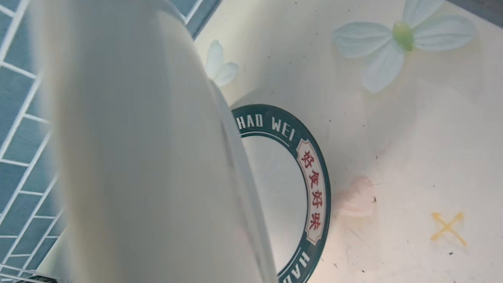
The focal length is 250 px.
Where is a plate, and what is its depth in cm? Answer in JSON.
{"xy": [287, 165], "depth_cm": 26.1}
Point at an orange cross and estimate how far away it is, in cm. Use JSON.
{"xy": [435, 215], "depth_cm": 18.7}
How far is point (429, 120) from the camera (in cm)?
20.1
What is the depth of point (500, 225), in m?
0.166
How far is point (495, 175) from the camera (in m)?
0.173
